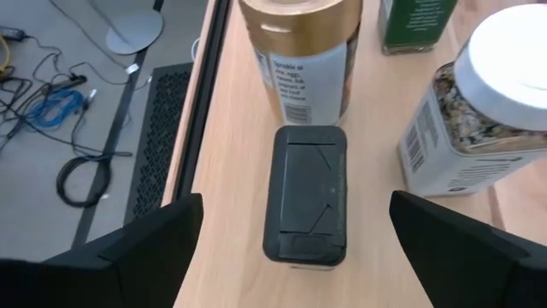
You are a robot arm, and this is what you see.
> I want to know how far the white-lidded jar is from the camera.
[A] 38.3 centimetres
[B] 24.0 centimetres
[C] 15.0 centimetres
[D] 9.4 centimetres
[D]
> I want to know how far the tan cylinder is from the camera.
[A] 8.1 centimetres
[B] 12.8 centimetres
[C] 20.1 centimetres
[B]
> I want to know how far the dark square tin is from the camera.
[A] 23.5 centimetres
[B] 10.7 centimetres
[B]
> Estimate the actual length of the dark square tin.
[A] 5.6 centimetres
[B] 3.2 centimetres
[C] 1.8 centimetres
[A]
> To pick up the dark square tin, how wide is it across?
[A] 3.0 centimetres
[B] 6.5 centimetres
[A]
